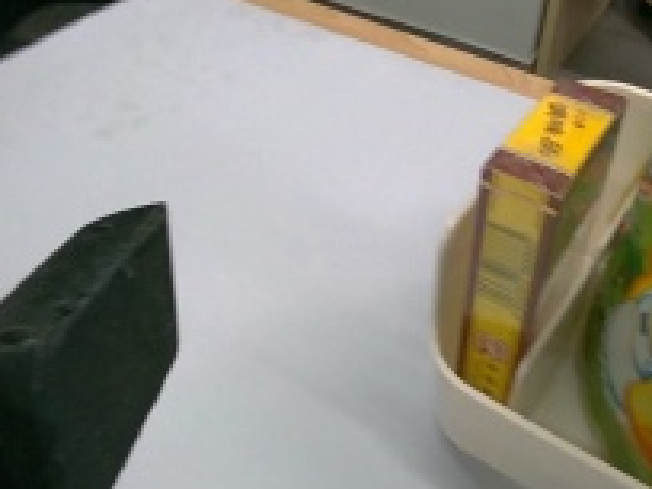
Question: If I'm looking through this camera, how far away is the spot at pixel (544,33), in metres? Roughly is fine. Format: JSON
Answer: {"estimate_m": 1.42}

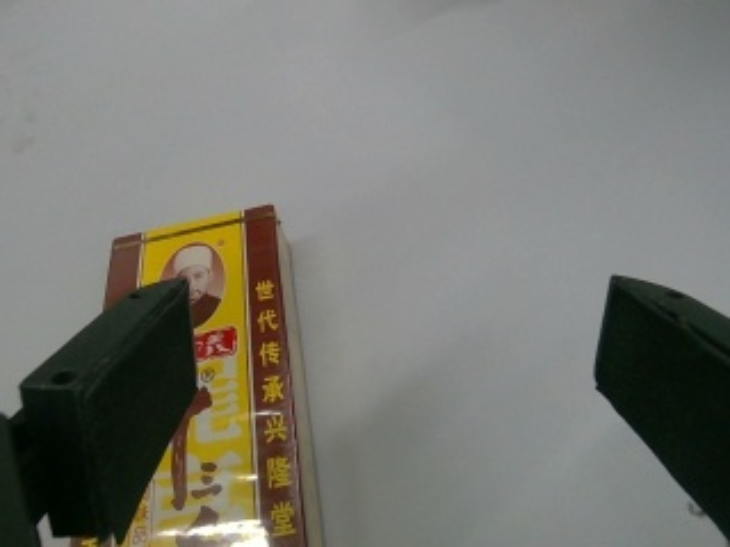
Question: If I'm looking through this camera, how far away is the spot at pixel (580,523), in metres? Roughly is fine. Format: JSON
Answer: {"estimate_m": 0.13}

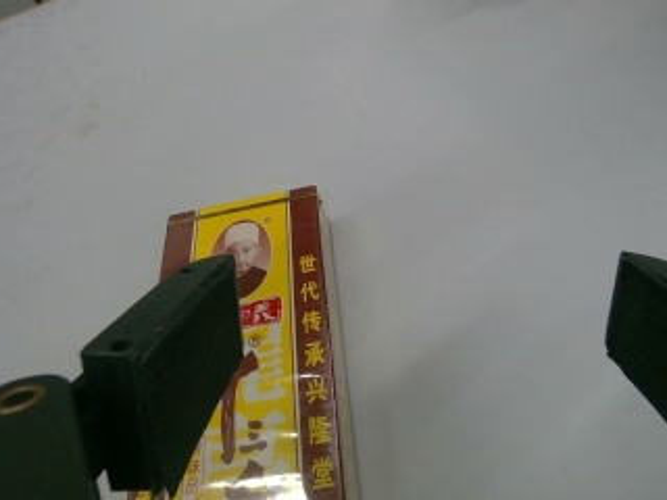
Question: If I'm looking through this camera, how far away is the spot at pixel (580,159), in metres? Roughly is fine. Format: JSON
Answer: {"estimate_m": 0.18}

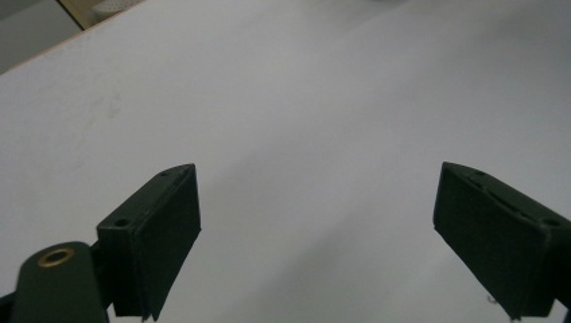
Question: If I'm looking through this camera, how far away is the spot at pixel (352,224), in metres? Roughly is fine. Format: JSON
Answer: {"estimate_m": 0.16}

